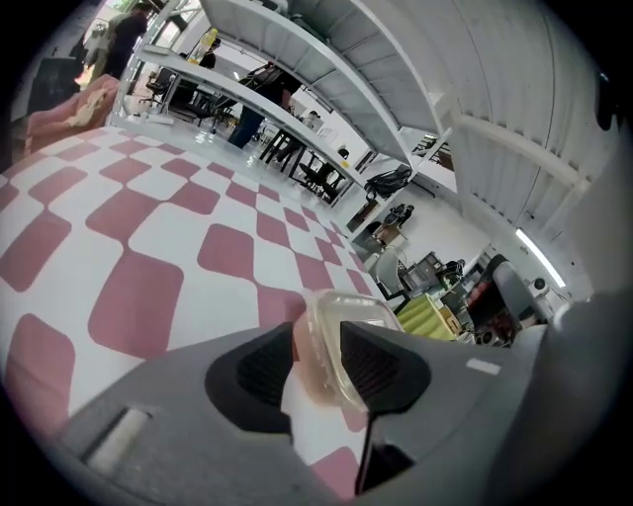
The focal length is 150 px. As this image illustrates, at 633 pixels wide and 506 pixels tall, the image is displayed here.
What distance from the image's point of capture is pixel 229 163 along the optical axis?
712 mm

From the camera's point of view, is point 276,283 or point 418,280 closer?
point 276,283

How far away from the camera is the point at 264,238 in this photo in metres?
0.235

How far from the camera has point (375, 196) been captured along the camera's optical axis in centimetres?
111.0

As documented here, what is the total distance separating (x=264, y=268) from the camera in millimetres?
191

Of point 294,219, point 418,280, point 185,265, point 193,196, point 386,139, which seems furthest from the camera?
point 418,280

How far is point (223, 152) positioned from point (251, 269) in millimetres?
1036

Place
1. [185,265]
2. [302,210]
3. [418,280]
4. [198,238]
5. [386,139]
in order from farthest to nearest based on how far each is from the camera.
[418,280] → [386,139] → [302,210] → [198,238] → [185,265]

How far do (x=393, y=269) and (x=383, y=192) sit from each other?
0.654 metres

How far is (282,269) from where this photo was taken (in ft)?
0.698

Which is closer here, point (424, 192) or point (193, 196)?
point (193, 196)

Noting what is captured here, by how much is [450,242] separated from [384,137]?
14.866ft

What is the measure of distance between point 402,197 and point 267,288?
20.081 ft

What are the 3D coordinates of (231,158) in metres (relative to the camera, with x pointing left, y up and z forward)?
(0.538, 0.597, 0.784)

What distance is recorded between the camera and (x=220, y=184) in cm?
26.3

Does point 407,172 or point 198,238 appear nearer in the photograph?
point 198,238

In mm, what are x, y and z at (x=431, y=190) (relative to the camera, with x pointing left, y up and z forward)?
(-3997, 2148, 4197)

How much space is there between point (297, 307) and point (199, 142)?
1.120 metres

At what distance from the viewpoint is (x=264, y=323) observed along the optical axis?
136 millimetres

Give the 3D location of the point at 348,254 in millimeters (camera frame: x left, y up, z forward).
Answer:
(-97, -8, 442)

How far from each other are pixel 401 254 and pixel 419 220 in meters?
1.338

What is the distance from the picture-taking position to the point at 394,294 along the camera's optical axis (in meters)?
1.241

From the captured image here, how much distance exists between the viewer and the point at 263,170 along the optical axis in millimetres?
1025
